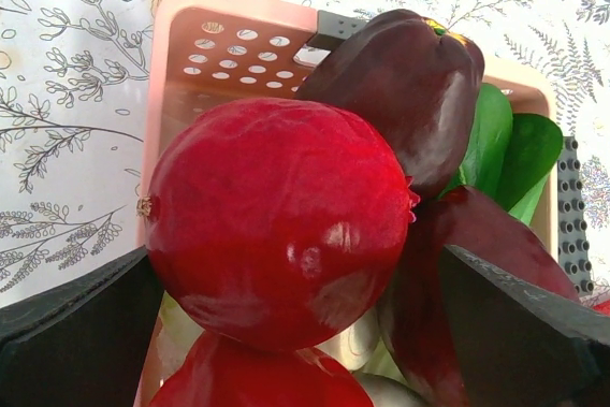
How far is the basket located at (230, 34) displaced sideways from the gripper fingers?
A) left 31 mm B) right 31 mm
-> A
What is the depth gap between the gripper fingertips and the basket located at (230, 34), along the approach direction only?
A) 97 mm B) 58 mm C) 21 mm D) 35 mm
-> A
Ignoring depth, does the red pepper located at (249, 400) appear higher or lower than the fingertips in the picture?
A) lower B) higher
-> A
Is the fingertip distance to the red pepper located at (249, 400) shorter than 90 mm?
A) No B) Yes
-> B
